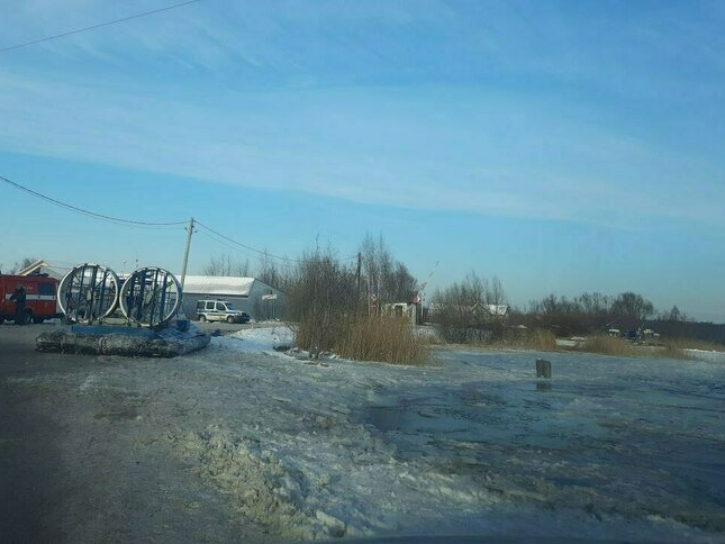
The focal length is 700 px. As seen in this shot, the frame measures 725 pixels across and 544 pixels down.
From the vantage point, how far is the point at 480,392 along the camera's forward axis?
51.7 ft

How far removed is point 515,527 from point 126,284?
14640 millimetres

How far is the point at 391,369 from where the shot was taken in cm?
1954

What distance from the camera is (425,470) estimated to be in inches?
285

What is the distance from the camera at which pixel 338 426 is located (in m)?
9.77

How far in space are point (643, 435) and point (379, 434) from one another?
430cm

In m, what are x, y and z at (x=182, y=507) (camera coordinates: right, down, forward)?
(-1.46, 1.92, 5.61)

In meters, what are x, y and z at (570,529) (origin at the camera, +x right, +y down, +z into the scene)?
(1.63, 2.03, 5.58)

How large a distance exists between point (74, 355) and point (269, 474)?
11.6 metres

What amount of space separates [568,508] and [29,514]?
14.7 feet

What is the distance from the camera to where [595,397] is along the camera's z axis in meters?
16.2

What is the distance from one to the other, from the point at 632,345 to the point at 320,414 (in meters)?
39.7

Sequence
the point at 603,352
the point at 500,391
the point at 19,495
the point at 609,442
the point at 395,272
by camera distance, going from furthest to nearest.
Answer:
the point at 395,272 > the point at 603,352 > the point at 500,391 > the point at 609,442 > the point at 19,495

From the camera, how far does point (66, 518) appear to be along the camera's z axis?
203 inches

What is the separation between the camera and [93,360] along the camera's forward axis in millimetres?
15497

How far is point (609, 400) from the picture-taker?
15.6 meters

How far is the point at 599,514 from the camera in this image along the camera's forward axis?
612 cm

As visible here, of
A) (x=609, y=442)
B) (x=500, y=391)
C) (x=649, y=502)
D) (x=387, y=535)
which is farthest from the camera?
(x=500, y=391)

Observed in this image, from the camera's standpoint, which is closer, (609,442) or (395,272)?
(609,442)

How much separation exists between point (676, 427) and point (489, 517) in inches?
294

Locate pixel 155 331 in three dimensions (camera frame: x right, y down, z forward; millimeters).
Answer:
(-5285, 1511, 17583)

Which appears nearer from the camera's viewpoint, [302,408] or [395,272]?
[302,408]

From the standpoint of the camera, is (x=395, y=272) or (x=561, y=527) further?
(x=395, y=272)
